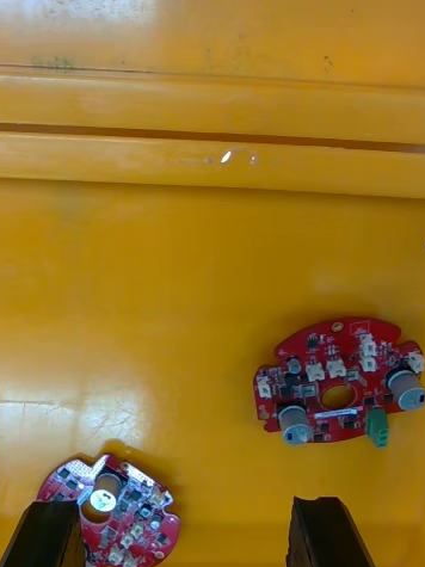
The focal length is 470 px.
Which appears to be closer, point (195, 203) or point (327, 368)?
point (195, 203)

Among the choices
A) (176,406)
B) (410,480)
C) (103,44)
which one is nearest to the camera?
(103,44)

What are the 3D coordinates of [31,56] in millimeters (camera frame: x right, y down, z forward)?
(-78, -98, 200)

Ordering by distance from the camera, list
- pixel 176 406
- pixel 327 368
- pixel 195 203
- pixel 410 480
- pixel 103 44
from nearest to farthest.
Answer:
1. pixel 103 44
2. pixel 195 203
3. pixel 327 368
4. pixel 176 406
5. pixel 410 480

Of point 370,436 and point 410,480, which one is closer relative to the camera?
point 370,436

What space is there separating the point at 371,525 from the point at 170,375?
181mm

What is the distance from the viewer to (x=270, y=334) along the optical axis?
256mm

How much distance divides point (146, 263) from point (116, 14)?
0.111 m

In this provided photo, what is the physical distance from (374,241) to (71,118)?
15.9 cm

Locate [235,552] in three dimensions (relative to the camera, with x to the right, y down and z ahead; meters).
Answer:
(0.016, 0.185, 0.318)

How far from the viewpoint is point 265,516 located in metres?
0.307

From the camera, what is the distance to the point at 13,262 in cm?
23.1

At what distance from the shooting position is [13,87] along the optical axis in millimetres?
145

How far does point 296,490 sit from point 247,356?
4.16 inches

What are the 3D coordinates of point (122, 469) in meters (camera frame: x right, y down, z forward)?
(-0.054, 0.112, 0.277)

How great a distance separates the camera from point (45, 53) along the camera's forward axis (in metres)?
0.199

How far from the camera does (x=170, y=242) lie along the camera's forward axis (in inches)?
9.18

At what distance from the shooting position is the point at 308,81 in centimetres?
21.1

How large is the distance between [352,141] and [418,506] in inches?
10.35

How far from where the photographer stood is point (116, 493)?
0.267 m

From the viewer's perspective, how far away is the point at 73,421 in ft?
0.887

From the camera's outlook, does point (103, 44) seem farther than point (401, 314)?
No

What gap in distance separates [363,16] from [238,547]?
31.9 centimetres
